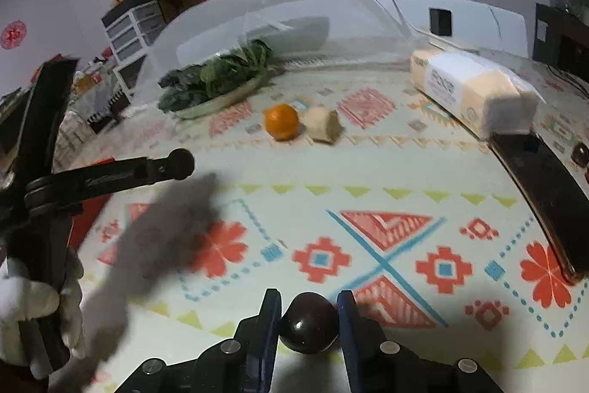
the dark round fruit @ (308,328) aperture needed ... 25 millimeters
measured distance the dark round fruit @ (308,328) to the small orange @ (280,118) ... 200 millimeters
